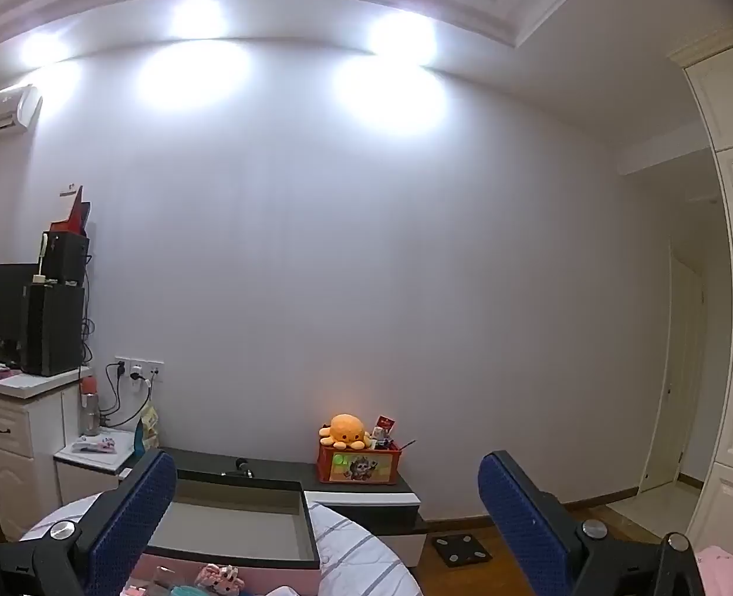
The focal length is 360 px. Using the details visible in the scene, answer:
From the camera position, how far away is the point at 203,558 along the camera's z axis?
0.30 m

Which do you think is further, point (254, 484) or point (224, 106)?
point (224, 106)

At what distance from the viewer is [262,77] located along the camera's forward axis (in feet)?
5.08

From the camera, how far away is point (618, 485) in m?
2.01

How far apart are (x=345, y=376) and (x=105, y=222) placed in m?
1.33

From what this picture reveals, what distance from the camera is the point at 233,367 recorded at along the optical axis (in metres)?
1.44

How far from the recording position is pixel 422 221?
5.548 ft

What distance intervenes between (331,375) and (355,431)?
0.29 metres

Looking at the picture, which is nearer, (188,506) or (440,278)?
(188,506)

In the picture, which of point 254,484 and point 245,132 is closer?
point 254,484

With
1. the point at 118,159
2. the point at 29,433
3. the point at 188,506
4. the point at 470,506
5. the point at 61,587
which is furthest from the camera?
the point at 470,506

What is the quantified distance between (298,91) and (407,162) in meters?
0.65

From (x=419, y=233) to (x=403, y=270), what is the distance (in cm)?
20.1

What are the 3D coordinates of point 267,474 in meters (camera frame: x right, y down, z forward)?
(-0.387, 0.701, 1.286)

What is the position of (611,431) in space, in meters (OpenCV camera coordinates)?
(1.746, 0.835, 1.980)

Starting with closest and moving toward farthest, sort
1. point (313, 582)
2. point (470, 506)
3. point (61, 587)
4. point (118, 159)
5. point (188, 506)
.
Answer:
point (61, 587) → point (313, 582) → point (188, 506) → point (118, 159) → point (470, 506)

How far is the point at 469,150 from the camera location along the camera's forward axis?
1791mm

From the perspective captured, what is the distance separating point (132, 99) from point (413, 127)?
4.783ft

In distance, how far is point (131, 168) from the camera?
137.1 cm

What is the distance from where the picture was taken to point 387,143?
167.7 centimetres

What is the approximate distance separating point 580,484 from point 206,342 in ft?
8.01

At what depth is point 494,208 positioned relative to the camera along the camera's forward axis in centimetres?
180.2

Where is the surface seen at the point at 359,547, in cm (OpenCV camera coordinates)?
(-0.1, 37.1, 45.1)
